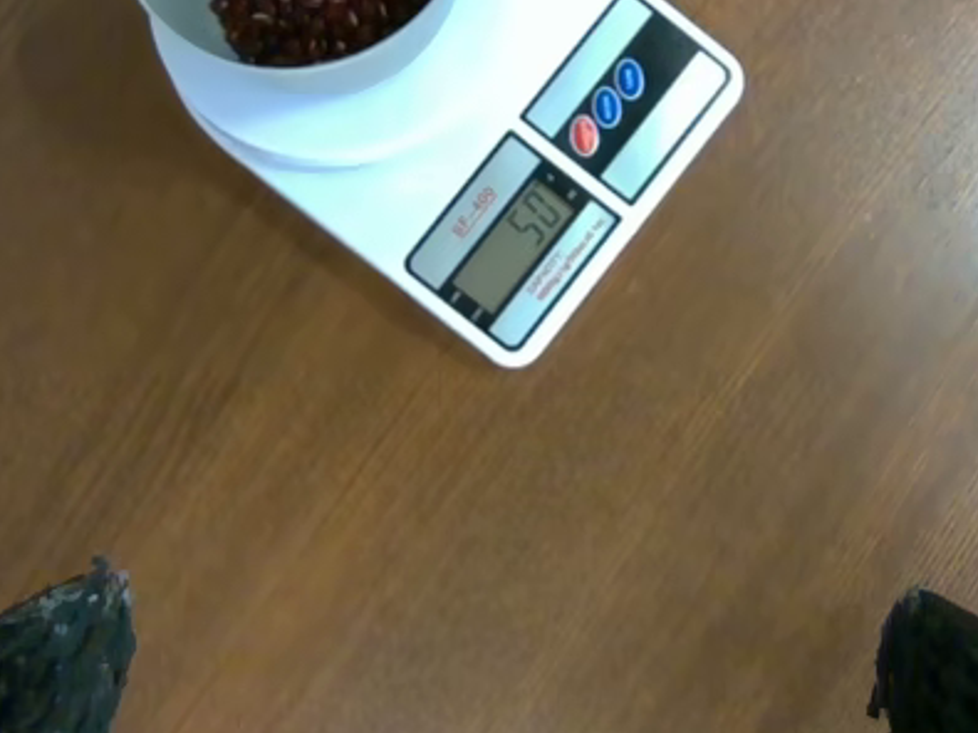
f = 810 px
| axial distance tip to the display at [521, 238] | 227 millimeters |
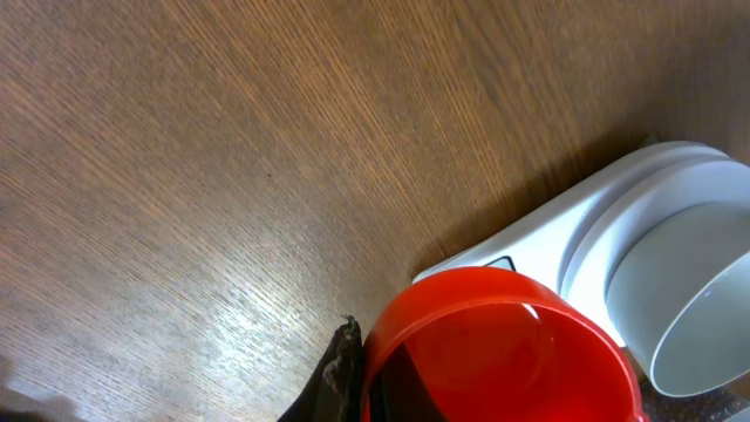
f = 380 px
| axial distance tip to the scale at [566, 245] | 126 millimeters |
